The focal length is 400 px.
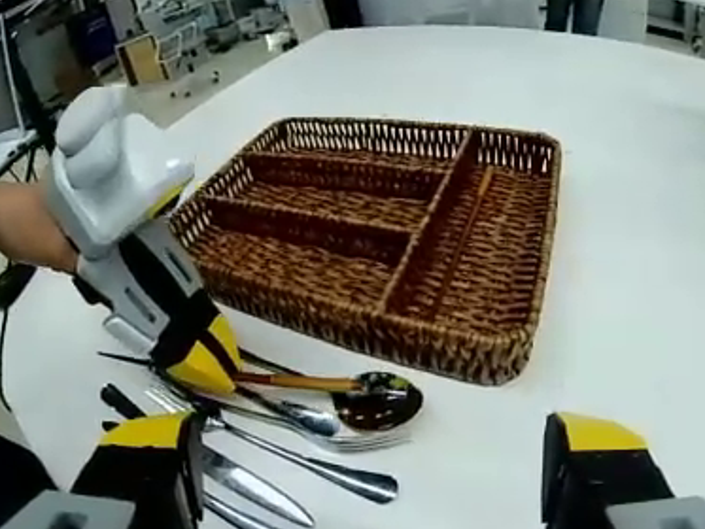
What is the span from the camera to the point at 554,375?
24.1 cm

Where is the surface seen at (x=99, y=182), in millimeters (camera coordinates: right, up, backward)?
(-122, 37, -160)

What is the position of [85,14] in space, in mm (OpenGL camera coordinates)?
(-4178, 3742, -4184)

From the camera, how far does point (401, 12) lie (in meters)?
0.985

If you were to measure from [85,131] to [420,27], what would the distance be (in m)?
1.026

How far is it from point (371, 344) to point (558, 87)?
1.751 ft

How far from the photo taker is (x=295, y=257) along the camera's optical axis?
0.368 metres

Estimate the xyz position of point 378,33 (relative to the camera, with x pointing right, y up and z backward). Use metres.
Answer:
(0.067, 0.623, -0.943)

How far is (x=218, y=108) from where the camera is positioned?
0.746 meters

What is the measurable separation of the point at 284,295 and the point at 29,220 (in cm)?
18.5

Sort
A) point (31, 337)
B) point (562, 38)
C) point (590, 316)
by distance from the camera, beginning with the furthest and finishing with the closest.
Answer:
point (562, 38)
point (31, 337)
point (590, 316)

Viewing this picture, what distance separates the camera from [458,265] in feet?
1.054

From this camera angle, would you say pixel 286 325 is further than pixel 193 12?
No

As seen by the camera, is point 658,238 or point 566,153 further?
point 566,153

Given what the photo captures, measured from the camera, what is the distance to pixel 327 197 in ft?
1.388

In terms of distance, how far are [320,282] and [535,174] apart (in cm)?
25.0

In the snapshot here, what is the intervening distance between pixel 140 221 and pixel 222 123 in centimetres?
55.6

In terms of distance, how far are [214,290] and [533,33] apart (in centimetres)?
92.3

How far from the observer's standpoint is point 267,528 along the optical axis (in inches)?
8.22

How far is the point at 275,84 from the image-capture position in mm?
776

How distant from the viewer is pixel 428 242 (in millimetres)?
312

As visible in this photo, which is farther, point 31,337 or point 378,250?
point 31,337

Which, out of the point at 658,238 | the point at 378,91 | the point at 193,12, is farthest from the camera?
the point at 193,12
